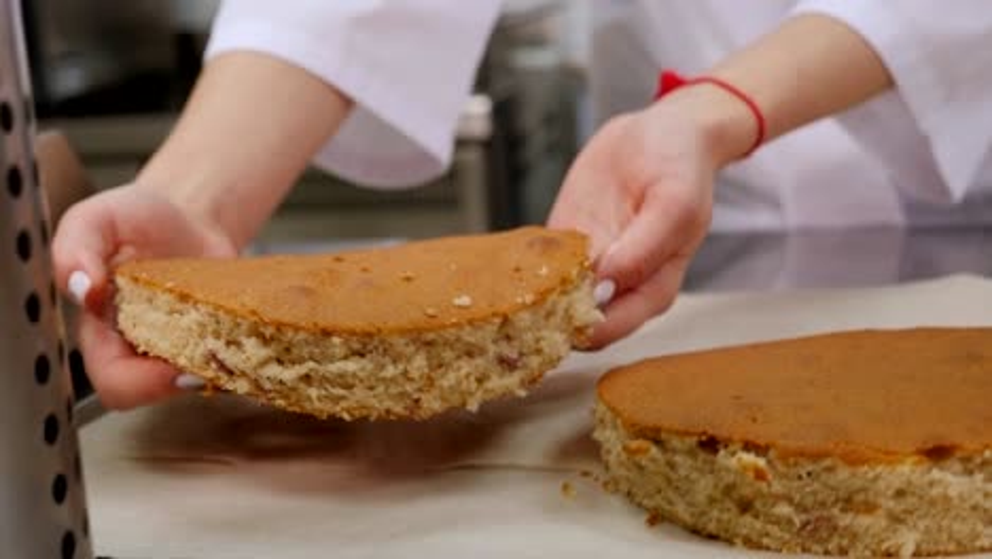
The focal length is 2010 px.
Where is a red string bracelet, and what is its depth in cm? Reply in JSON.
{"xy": [679, 81], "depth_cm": 100.5}
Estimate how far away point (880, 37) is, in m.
1.03
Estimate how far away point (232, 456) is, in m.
0.83
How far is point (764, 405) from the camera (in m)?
0.74
